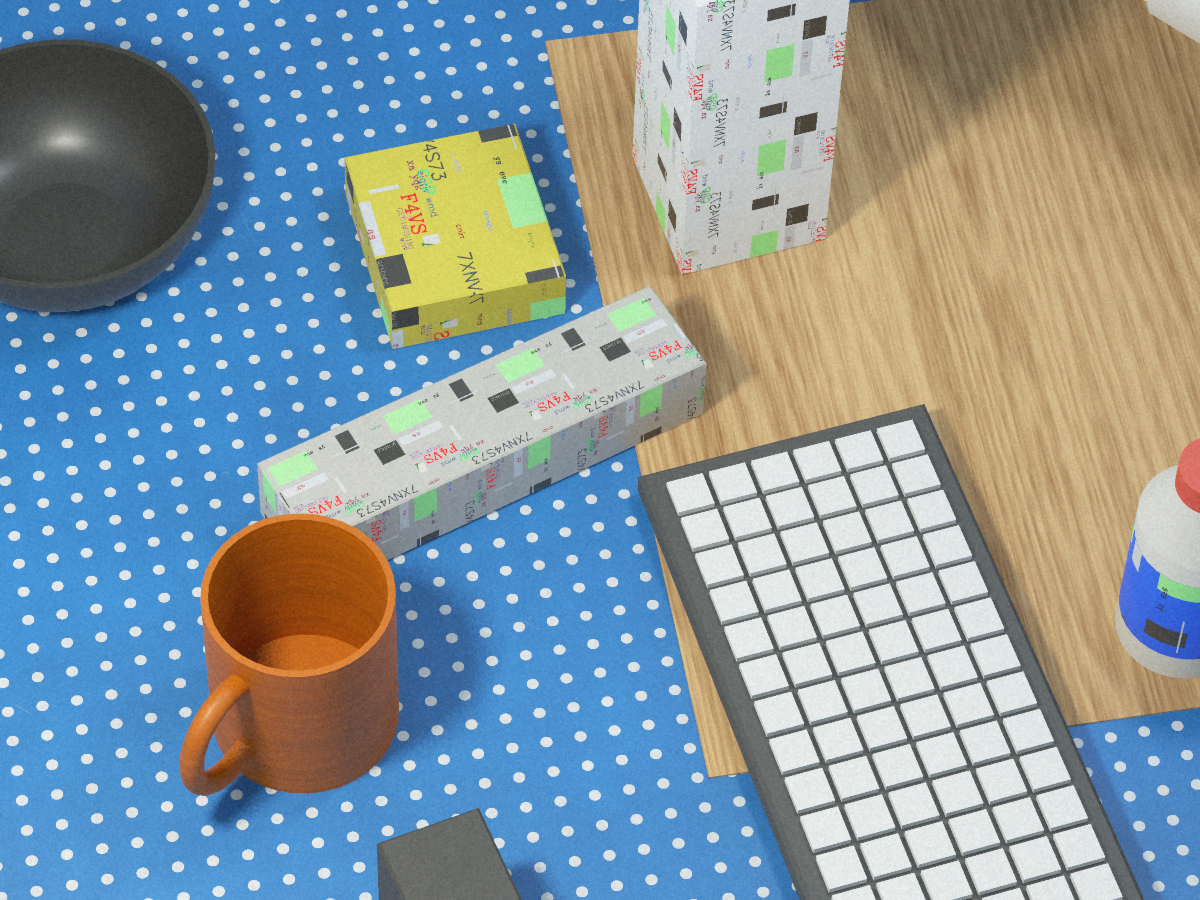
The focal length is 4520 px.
Prompt: How far does the mug located at <295, 622> lie from the point of view of this shot?
A: 6.38 m B: 11.76 m C: 3.46 m D: 1.88 m
Response: D

Prompt: So how far away from us is pixel <952, 298> in this picture?
A: 7.19 m B: 2.00 m C: 3.79 m
Response: B

Prompt: How far away from the viewer does the bowl located at <94, 173> sit?
A: 1.06 m B: 2.02 m C: 0.56 m D: 0.29 m
Response: B

Prompt: What's the camera depth reading for the box located at <496, 428>?
A: 1.90 m B: 1.30 m C: 0.89 m
Response: A

Prompt: depth of pixel <220, 358>
A: 0.53 m B: 1.02 m C: 3.80 m D: 1.97 m
Response: D

Prompt: depth from camera for pixel <1058, 856>
A: 3.68 m B: 1.82 m
Response: B

Prompt: How far from the mug located at <295, 622> is the bowl located at <94, 173>?
A: 0.26 m B: 0.15 m C: 0.08 m D: 0.05 m
Response: A

Prompt: Is pixel <1143, 145> farther from the camera than pixel <490, 833>, or is it the other way around?
A: pixel <1143, 145> B: pixel <490, 833>
Response: A

